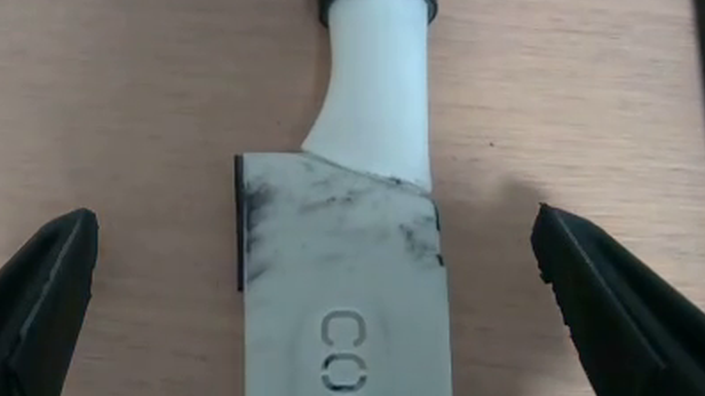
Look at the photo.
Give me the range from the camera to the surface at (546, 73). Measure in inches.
6.5 inches

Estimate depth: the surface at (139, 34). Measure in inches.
6.1 inches

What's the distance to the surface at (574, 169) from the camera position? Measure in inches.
6.2 inches

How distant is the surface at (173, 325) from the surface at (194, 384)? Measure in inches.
0.6 inches

